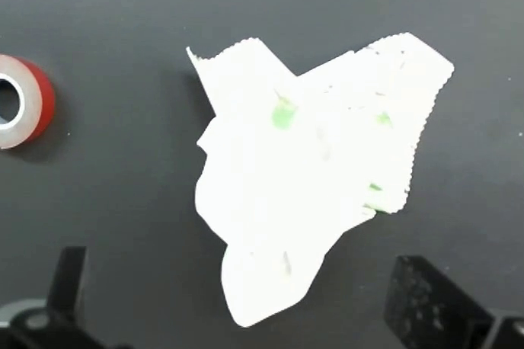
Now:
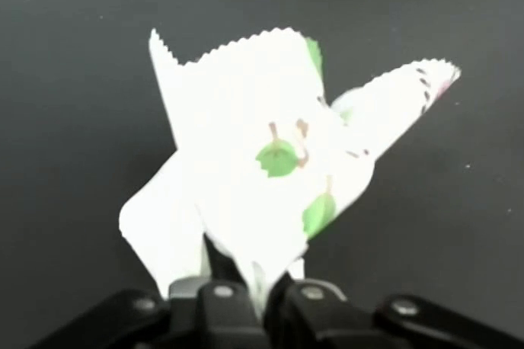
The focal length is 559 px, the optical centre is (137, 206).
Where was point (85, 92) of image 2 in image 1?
[175, 94]
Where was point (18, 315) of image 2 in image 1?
[130, 280]
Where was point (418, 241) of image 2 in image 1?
[473, 202]
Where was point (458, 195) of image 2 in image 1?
[510, 160]
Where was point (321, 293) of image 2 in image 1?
on the gripper
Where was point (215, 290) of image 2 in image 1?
on the gripper
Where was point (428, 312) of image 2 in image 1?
on the gripper
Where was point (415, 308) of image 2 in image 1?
on the gripper
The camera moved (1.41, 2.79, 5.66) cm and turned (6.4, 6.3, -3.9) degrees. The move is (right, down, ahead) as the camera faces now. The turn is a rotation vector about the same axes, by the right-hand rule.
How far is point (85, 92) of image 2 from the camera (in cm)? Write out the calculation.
Match in image 1: (175, 94)
Lens distortion: small
Corrected for the turn = (175, 94) rotated by (-6.4, -6.3, 3.9) degrees = (119, 159)
Shift in y = 159 - 92 = 67 px
Pixels from centre = 159 - 206 = -47 px
Depth = (focal length * move down - pixels from centre * move ahead) / shift = (559 * 2.79 - (-47) * 5.66) / 67 = (1559.61 - (-266.02)) / 67 = 1825.63 / 67 = 27.2 cm
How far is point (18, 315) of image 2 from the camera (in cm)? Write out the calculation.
Match in image 1: (130, 280)
Lens distortion: small
Corrected for the turn = (130, 280) rotated by (-6.4, -6.3, 3.9) degrees = (60, 343)
Shift in x = 60 - 18 = 42 px
Pixels from centre = 60 - 137 = -77 px
Depth = (focal length * move right - pixels from centre * move ahead) / shift = (559 * 1.41 - (-77) * 5.66) / 42 = (788.19 - (-435.82)) / 42 = 1224.01 / 42 = 29.1 cm
